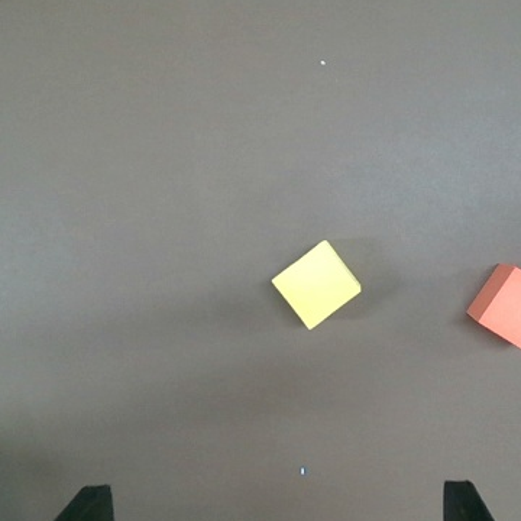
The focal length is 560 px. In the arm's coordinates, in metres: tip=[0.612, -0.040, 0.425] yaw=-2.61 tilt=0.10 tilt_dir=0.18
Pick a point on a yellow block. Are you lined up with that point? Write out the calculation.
Yellow block: pixel (317, 285)
Spot straight below the gripper: (341, 312)
Error right in the picture: about -0.019 m
Error up in the picture: about 0.032 m
Picture right, in the arm's axes = (cos(yaw), sin(yaw)) = (cos(-2.61), sin(-2.61)) = (-0.862, -0.507)
Picture up, in the arm's axes = (-sin(yaw), cos(yaw)) = (0.507, -0.862)
Move = error right * picture right + error up * picture up = -0.019 * (-0.862, -0.507) + 0.032 * (0.507, -0.862) = (0.033, -0.018) m
Goal = tip + move = (0.612, -0.040) + (0.033, -0.018) = (0.645, -0.058) m
Distance to move = sqrt(0.033^2 + (-0.018)^2) = 0.038 m
Lined up (within 0.02 m)? 0.038 >= 0.02, so no
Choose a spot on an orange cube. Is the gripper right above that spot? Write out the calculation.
Orange cube: pixel (513, 304)
Spot straight below the gripper: (341, 312)
Error right in the picture: about 0.163 m
Error up in the picture: about 0.013 m
Picture right, in the arm's axes = (cos(yaw), sin(yaw)) = (cos(-2.61), sin(-2.61)) = (-0.862, -0.507)
Picture up, in the arm's axes = (-sin(yaw), cos(yaw)) = (0.507, -0.862)
Move = error right * picture right + error up * picture up = 0.163 * (-0.862, -0.507) + 0.013 * (0.507, -0.862) = (-0.134, -0.094) m
Goal = tip + move = (0.612, -0.040) + (-0.134, -0.094) = (0.478, -0.134) m
Distance to move = sqrt((-0.134)^2 + (-0.094)^2) = 0.164 m
Lined up (within 0.02 m)? 0.164 >= 0.02, so no
